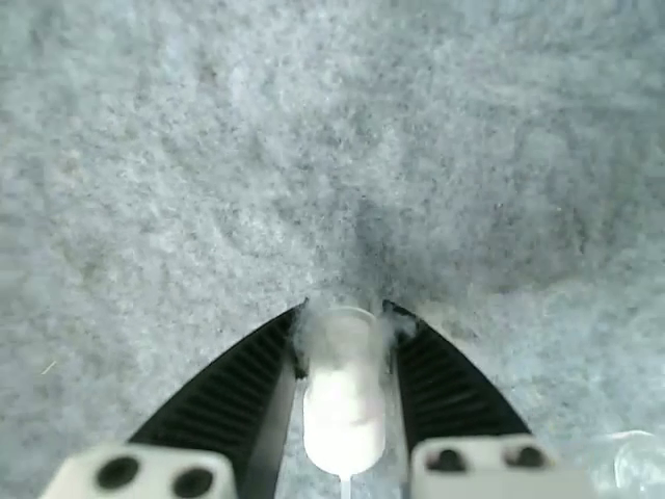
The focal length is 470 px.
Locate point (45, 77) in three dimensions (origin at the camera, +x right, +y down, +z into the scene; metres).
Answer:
(-0.068, -0.040, 0.110)

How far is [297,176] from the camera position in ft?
0.407

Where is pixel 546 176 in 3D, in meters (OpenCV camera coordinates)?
(0.058, -0.020, 0.128)

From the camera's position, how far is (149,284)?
13.6 cm

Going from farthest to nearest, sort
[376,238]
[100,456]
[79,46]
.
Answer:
[376,238] → [79,46] → [100,456]

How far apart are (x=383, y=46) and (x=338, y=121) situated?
0.066ft

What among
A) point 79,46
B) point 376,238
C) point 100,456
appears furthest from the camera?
point 376,238

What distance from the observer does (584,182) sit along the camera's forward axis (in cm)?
12.9

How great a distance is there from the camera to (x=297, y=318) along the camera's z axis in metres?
0.123

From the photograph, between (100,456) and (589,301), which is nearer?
(100,456)

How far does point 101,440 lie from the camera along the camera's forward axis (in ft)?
0.532

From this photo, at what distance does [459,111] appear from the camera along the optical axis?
0.119m

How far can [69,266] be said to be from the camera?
0.435 ft

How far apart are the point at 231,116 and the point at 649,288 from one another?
0.441 feet

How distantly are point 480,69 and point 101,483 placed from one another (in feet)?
0.376

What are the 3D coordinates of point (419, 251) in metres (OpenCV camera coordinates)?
(0.025, 0.001, 0.136)

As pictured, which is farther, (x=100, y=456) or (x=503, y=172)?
(x=503, y=172)

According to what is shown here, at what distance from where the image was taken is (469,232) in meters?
0.134

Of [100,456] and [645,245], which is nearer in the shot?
[100,456]

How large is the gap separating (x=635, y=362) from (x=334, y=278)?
0.354ft

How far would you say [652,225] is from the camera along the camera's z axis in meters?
0.136

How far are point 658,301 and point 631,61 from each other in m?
0.076

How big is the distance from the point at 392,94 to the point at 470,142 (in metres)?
0.025
